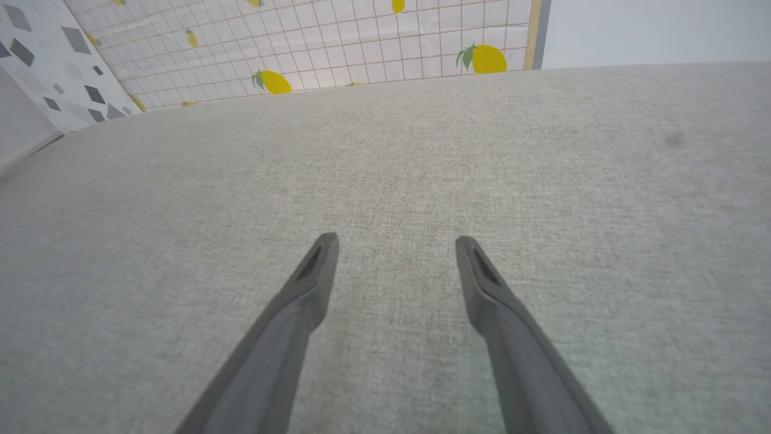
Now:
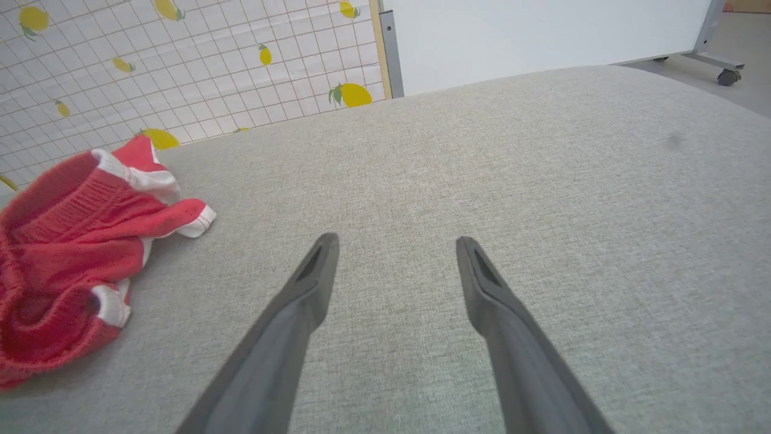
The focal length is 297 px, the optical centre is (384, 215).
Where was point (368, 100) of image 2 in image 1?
[502, 68]
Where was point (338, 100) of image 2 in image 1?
[467, 64]
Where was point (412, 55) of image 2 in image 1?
[567, 20]
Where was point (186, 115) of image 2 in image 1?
[303, 61]
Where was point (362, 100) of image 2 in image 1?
[495, 68]
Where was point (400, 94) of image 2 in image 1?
[538, 65]
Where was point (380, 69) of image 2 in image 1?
[528, 31]
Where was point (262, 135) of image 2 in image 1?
[412, 90]
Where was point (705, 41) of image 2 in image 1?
out of view
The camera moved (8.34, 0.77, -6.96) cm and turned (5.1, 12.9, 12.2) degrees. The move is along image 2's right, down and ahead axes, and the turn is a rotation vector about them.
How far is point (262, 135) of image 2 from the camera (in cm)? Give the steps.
Match in image 1: (412, 90)
Lens distortion: small
With the camera's turn undone = (412, 90) rotated by (-5.1, -12.9, -12.2) degrees = (322, 123)
Parallax in x = 322 - 262 = 60 px
Pixels from centre = 322 - 384 = -62 px
Depth = (focal length * move right - pixels from centre * move ahead) / parallax = (297 * 8.34 - (-62) * (-6.96)) / 60 = (2476.98 - 431.52) / 60 = 2045.46 / 60 = 34.1 cm
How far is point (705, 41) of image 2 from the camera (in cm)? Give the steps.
Match in image 1: out of view, so can't triangulate
Estimated depth ≈ 89.9 cm
